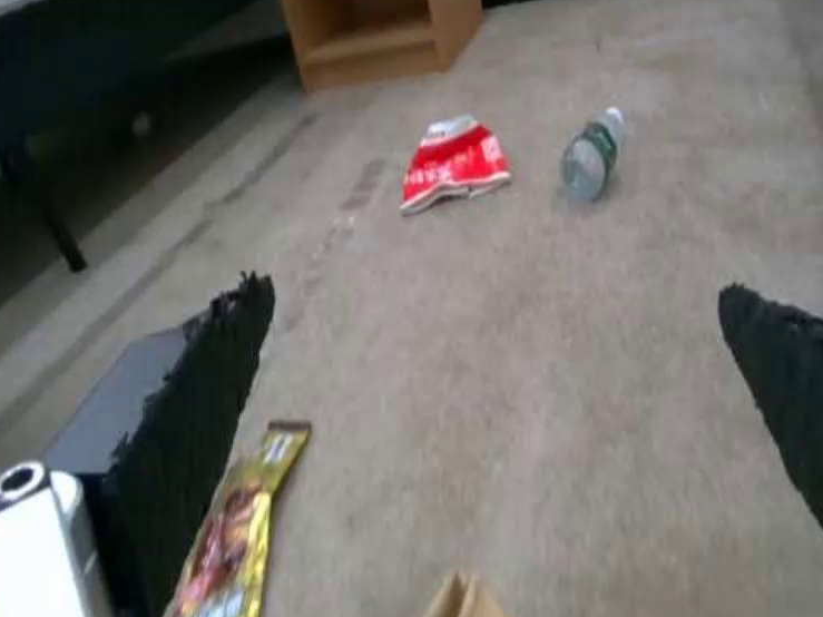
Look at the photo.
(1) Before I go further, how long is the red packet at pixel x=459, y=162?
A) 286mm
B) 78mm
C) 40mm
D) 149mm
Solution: D)
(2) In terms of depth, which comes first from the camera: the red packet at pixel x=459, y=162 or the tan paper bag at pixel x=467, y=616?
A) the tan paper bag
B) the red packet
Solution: A)
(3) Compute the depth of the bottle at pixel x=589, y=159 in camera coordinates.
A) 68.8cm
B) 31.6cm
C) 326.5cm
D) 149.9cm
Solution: A)
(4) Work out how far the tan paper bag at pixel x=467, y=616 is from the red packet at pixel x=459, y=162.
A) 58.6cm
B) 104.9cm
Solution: A)
